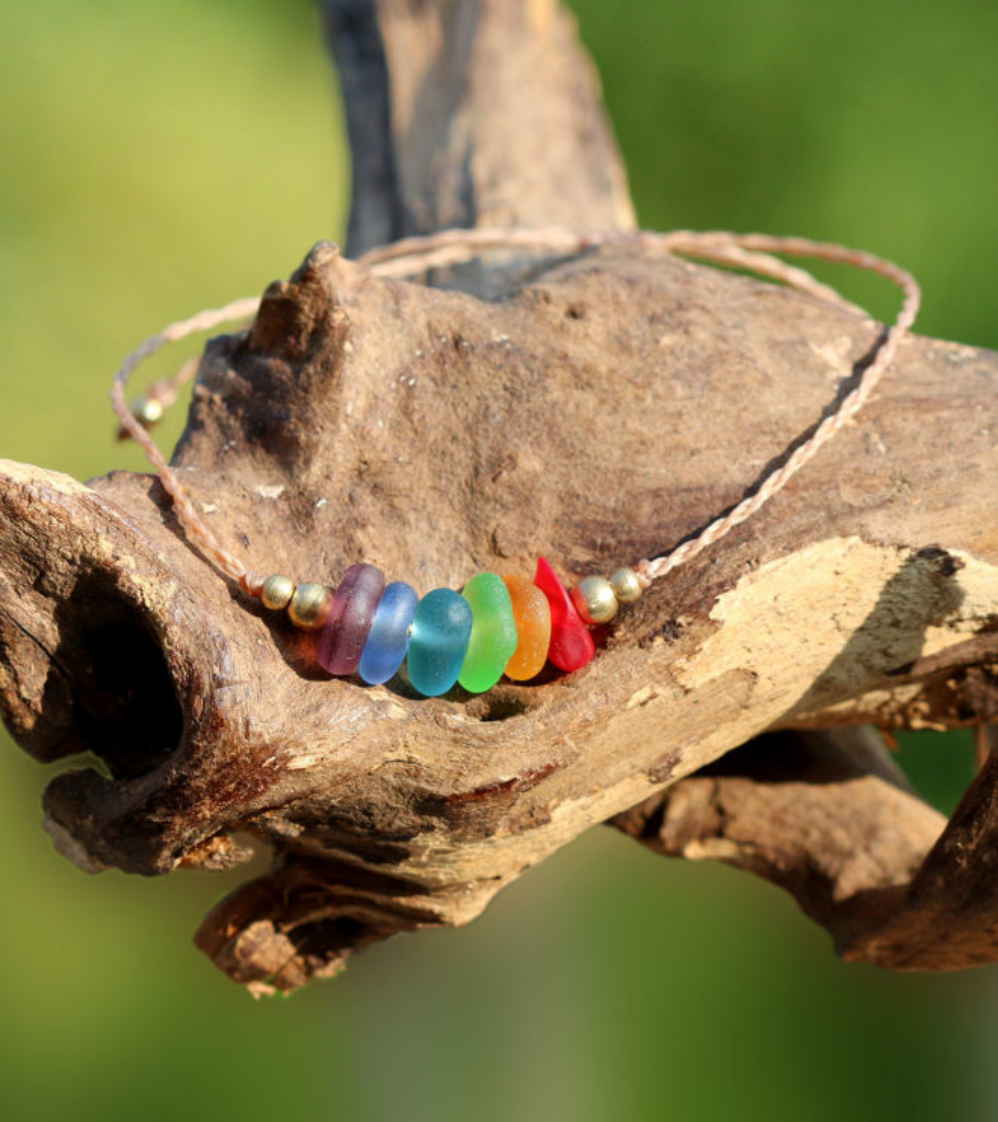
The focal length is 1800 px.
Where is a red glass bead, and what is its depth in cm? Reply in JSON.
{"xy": [563, 622], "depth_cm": 16.0}
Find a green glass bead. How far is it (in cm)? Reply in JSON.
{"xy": [487, 632], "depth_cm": 15.8}
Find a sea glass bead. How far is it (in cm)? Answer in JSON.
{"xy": [350, 619], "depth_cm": 15.5}
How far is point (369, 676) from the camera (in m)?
0.158
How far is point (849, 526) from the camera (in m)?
0.164
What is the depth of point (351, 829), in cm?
16.1
